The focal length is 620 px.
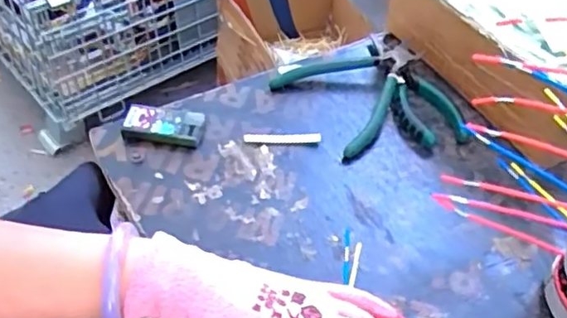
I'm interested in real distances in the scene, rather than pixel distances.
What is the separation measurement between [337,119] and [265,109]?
68 millimetres

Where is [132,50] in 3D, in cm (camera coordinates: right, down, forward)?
(-30.4, -21.8, 123.4)

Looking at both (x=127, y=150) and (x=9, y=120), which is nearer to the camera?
(x=127, y=150)

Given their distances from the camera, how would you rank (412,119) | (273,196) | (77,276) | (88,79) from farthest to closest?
1. (88,79)
2. (412,119)
3. (273,196)
4. (77,276)

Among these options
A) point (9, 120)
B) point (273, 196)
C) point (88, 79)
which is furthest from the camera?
point (9, 120)

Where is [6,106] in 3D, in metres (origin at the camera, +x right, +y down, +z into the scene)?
(-0.657, -0.125, 1.456)

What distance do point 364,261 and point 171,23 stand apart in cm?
90.5

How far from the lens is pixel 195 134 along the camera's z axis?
1.772ft

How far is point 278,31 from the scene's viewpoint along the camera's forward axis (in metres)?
1.263

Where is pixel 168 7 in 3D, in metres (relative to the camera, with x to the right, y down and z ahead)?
(-0.230, -0.305, 1.224)

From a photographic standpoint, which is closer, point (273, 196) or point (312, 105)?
point (273, 196)

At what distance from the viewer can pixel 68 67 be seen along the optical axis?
3.814ft

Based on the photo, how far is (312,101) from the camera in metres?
0.586

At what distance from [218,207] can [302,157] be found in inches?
3.56

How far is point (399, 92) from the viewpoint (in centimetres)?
57.2

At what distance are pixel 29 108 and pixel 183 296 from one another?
123.8 centimetres

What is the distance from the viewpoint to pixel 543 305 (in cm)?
45.0

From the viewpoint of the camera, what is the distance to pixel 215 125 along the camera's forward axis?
555mm

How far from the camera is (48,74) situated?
47.52 inches

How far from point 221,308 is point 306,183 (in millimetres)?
196

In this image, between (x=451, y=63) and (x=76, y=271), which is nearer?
(x=76, y=271)

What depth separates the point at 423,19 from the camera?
0.599 metres

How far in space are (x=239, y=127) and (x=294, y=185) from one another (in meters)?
0.080
